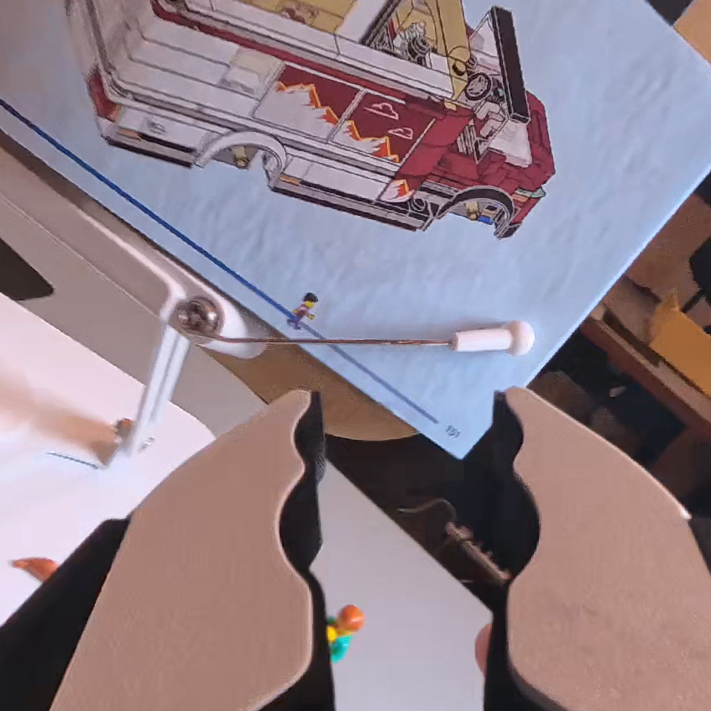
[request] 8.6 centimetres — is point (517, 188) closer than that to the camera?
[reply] no
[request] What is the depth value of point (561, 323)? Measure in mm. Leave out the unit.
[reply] 197
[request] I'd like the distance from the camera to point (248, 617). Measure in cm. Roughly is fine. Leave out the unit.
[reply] 8
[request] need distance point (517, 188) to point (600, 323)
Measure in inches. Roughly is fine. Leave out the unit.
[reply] 51
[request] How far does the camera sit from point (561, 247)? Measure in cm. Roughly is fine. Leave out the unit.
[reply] 19
